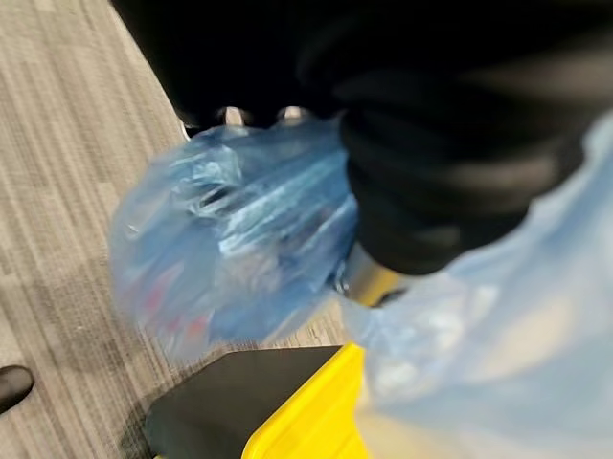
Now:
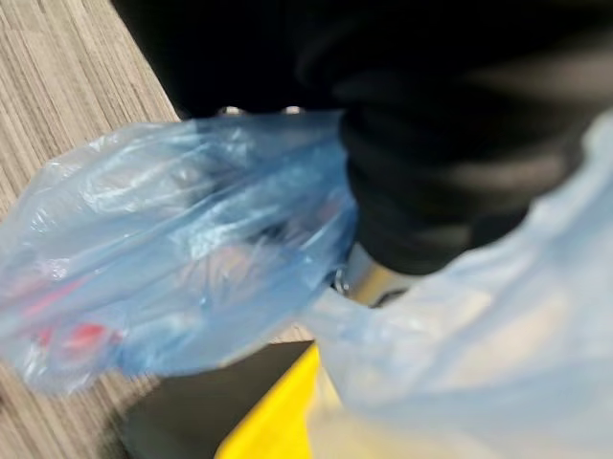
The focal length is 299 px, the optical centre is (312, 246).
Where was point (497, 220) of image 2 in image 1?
on the gripper
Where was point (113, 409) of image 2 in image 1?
[137, 403]
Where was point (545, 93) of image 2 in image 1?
on the gripper
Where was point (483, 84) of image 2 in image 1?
on the gripper
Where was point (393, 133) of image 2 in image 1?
on the gripper
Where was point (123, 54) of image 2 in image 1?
hidden
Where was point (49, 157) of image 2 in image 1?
[94, 162]
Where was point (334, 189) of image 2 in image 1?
hidden
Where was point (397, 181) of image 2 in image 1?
on the gripper
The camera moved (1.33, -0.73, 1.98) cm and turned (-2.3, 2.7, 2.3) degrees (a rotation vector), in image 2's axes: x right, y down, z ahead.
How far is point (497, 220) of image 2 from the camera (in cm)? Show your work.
In image 1: it moves with the camera, so can't triangulate
Estimated depth ≈ 6.1 cm
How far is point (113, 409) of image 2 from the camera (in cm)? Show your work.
In image 1: (137, 403)
Lens distortion: small
With the camera's turn undone = (137, 403) rotated by (2.3, -2.7, -2.3) degrees = (128, 399)
Disparity in x = 128 − 113 = 15 px
Pixels from centre = 128 − 312 = -184 px
Depth = (focal length × move right − pixels from centre × move ahead) ÷ disparity = (299 × 1.33 − (-184) × 1.98) ÷ 15 = (397.67 − (-364.32)) ÷ 15 = 761.99 ÷ 15 = 50.8 cm
